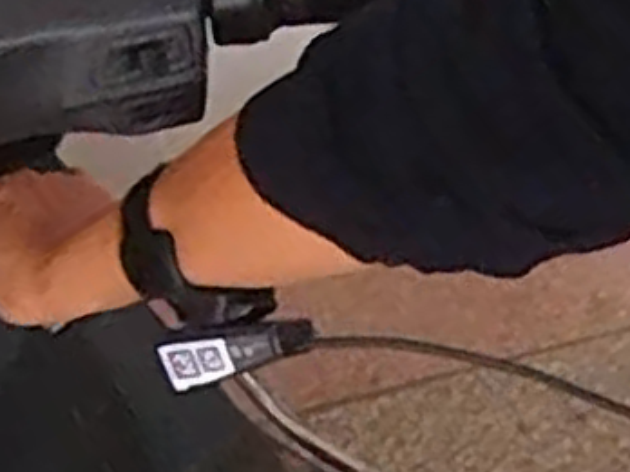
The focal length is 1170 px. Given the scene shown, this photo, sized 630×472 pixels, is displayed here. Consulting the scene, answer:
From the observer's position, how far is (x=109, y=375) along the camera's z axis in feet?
3.44

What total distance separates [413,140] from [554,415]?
112.5 cm

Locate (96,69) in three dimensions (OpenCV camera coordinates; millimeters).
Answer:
(-90, -69, 490)

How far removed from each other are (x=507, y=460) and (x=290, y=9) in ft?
3.24

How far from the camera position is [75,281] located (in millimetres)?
572

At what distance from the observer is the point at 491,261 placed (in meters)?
0.42

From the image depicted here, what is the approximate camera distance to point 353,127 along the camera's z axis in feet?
1.31

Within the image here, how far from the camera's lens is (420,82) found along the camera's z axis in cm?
35.5

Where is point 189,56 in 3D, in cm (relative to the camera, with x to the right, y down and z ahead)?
(-5.3, -7.7, 50.0)

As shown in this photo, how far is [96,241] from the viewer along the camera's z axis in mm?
556

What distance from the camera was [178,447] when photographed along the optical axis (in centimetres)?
106.4

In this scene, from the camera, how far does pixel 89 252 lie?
21.94 inches

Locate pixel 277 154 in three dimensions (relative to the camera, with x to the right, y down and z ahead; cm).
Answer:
(-1.4, -3.1, 44.8)

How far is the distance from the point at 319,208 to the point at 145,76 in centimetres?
10.8

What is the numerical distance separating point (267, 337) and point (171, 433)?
54.8 centimetres

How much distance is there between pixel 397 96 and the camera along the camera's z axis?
36.4cm

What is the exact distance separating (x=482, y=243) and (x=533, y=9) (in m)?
0.12
